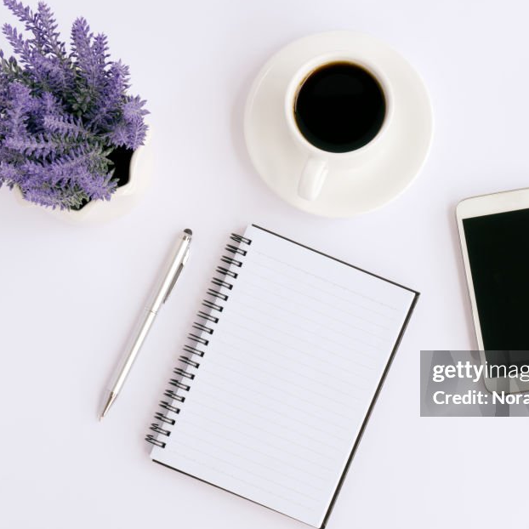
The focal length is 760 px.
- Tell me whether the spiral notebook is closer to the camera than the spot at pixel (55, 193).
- No.
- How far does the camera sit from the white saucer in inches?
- Roughly 20.8 inches.
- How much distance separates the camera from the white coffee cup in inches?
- Roughly 19.0 inches.
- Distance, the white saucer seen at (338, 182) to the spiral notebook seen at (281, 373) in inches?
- Roughly 5.6 inches.
